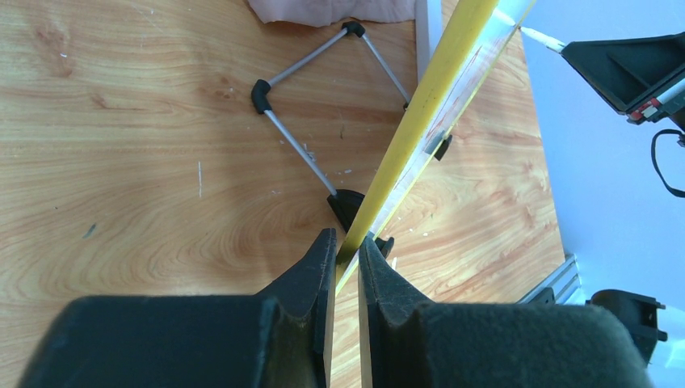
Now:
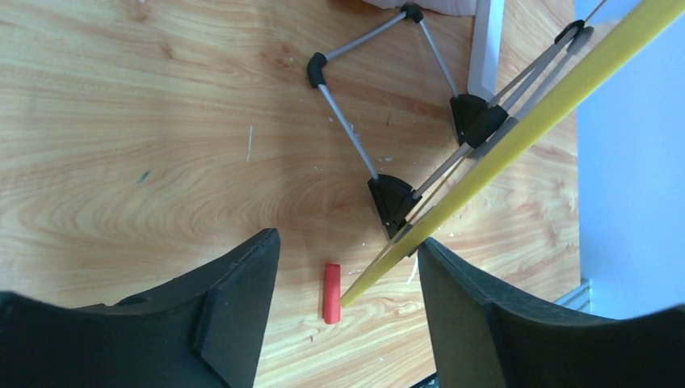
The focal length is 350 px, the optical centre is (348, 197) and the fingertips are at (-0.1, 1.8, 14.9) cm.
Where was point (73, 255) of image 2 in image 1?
[25, 322]
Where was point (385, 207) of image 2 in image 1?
[348, 220]
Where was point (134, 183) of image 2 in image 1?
[81, 239]
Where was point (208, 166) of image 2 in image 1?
[159, 208]
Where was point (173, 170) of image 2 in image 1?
[121, 218]
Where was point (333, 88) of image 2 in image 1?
[279, 111]
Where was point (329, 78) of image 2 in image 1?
[274, 101]
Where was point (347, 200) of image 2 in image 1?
[311, 219]
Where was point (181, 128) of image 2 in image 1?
[124, 176]
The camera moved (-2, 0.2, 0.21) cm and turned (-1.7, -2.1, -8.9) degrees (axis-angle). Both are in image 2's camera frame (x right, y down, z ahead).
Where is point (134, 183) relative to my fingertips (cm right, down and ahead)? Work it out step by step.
Same point in image 1: (81, 239)
Lens distortion: small
With the camera's turn undone = (81, 239) rotated by (1.7, 2.1, 8.9) degrees = (99, 188)
Parallax in x = 99 − 134 = -35 px
Pixels from centre = 99 − 348 = -249 px
Depth = (focal length × move right − pixels from centre × move ahead) ÷ parallax = (350 × (-2) − (-249) × 0.21) ÷ (-35) = (-700 − (-52.29)) ÷ (-35) = -647.71 ÷ (-35) = 18.5 cm
Right of the camera ≈ -11.5 cm
Down from the camera ≈ -0.7 cm
From the fingertips = (right, down, depth) − fingertips = (-11.5, -0.7, 18.5) − (-0.1, 1.8, 14.9) = (-11.4, -2.5, 3.6) cm
Between the fingers? no
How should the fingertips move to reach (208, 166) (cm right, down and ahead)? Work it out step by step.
Same point in image 1: (159, 208)
Lens distortion: small
With the camera's turn undone = (159, 208) rotated by (1.7, 2.1, 8.9) degrees = (176, 170)
Parallax in x = 176 − 208 = -32 px
Pixels from centre = 176 − 348 = -172 px
Depth = (focal length × move right − pixels from centre × move ahead) ÷ parallax = (350 × (-2) − (-172) × 0.21) ÷ (-32) = (-700 − (-36.12)) ÷ (-32) = -663.88 ÷ (-32) = 20.7 cm
Right of the camera = (x − centre x) × depth ÷ focal length = (208 − 348) × 20.7 ÷ 350 = -8.3 cm
Down from the camera = (y − centre y) × depth ÷ focal length = (166 − 197) × 20.7 ÷ 350 = -1.8 cm
From the fingertips = (right, down, depth) − fingertips = (-8.3, -1.8, 20.7) − (-0.1, 1.8, 14.9) = (-8.2, -3.6, 5.8) cm
Between the fingers? no
